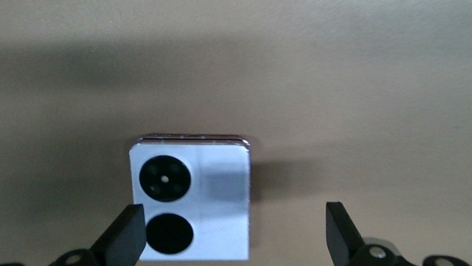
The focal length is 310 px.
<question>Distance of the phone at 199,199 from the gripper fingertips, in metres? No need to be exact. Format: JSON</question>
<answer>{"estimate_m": 0.03}</answer>
